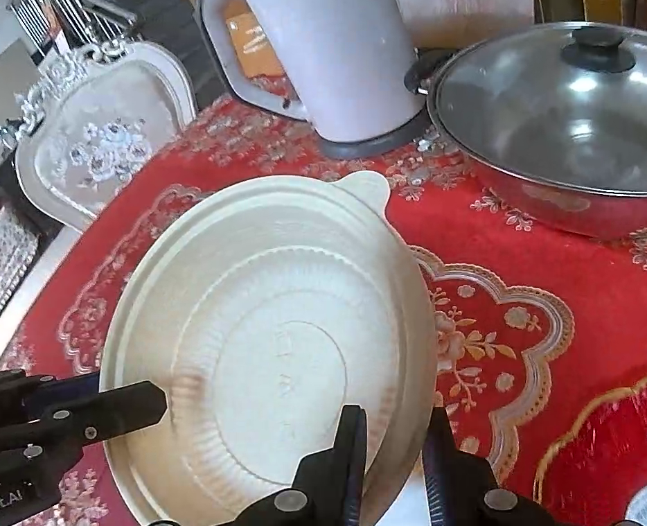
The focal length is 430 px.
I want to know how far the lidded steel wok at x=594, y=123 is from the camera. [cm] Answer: 32.0
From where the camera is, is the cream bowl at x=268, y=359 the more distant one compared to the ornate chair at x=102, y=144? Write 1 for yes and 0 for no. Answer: 0
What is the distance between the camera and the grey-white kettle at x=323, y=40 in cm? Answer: 35.7
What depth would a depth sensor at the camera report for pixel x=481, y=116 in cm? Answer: 33.1
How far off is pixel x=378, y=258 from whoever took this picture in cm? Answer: 13.5
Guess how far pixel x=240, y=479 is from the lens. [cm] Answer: 16.2
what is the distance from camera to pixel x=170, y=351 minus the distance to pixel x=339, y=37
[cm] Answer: -16.4
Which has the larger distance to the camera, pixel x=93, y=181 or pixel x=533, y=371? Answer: pixel x=93, y=181
